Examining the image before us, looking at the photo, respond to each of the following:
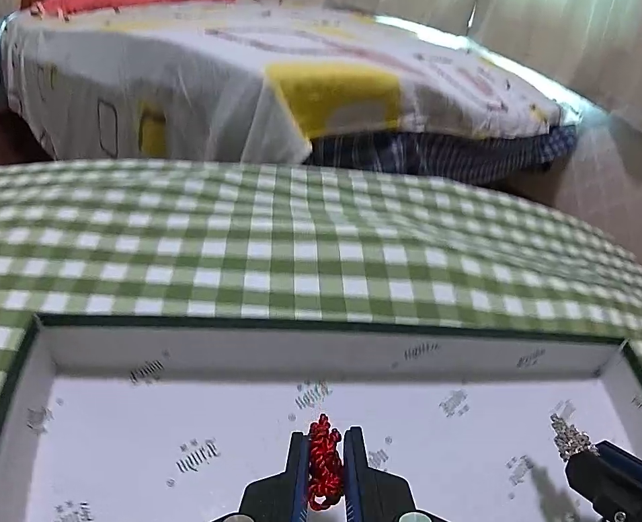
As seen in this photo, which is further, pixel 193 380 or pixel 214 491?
pixel 193 380

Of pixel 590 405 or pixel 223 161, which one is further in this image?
pixel 223 161

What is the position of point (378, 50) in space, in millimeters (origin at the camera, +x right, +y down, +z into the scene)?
(111, -432, 756)

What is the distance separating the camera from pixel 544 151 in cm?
122.5

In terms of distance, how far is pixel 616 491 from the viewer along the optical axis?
0.108m

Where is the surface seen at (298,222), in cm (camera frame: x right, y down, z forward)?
(-1.6, -2.7, 29.0)

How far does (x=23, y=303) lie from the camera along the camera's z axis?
0.631 ft

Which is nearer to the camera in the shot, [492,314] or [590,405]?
[590,405]

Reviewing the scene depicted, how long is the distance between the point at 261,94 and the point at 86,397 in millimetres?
340

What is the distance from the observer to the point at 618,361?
8.38 inches

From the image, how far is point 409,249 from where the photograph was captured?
0.275 m

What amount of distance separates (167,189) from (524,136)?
1.010 metres

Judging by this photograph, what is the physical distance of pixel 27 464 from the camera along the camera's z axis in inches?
4.73

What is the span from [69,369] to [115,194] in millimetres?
170

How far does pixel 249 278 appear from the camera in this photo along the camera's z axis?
239 mm

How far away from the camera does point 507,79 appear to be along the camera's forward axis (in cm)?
116.5

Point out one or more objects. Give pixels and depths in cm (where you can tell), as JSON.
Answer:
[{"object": "red braided cord", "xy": [324, 467]}, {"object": "bed", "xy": [255, 67], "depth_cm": 40.9}, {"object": "green checked tablecloth", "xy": [255, 229], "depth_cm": 27.8}]

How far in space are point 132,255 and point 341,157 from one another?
34.0cm
